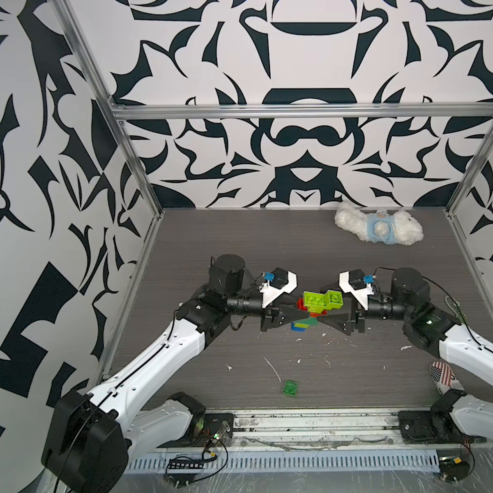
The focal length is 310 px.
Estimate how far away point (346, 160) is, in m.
1.114
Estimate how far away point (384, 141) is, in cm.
105.6
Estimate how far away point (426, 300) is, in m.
0.607
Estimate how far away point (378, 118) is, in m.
0.991
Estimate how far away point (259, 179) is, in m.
1.171
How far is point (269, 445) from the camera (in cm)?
73.8
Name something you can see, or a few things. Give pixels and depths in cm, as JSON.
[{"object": "dark green small square brick", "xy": [290, 387], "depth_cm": 80.2}, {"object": "american flag item", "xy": [442, 375], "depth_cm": 81.0}, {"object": "white plush toy", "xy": [380, 226], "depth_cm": 101.2}]
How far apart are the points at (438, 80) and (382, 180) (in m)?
0.373
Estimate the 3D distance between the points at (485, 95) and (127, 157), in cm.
115.0
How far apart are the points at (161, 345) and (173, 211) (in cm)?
84.7
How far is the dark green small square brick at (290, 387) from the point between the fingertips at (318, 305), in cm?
26.6
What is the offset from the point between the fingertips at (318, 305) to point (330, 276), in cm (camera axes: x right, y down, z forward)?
1.8, -7.2, -7.0
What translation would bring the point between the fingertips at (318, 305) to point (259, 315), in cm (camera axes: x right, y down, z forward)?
-12.6, 1.2, -4.4
